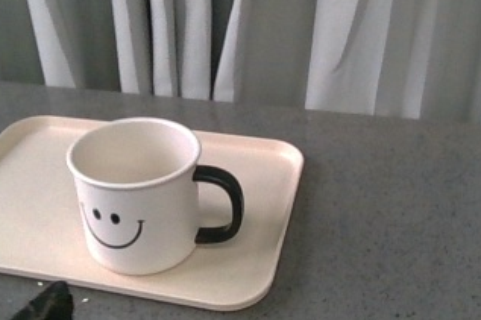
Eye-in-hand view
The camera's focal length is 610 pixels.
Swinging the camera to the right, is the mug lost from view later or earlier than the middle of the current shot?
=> earlier
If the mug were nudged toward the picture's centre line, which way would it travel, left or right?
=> right
